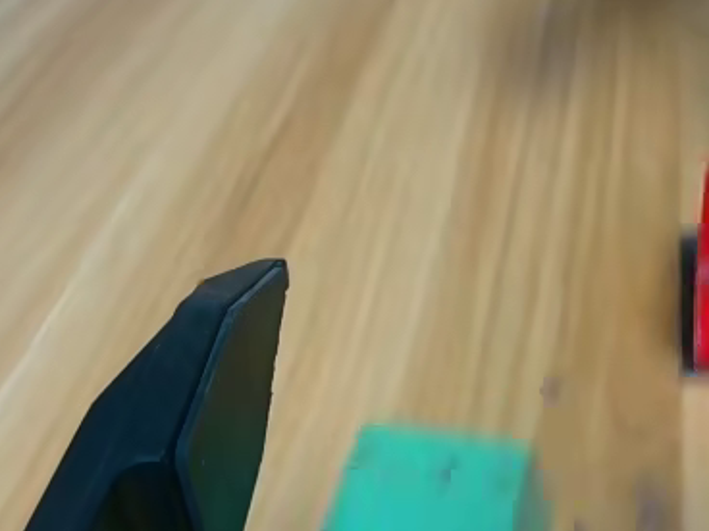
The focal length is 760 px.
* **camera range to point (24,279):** 332 mm
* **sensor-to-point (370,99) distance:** 347 mm
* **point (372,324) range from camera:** 256 mm
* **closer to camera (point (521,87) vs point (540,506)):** Point (540,506)
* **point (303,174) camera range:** 323 mm
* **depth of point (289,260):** 294 mm
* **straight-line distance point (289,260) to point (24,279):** 118 mm
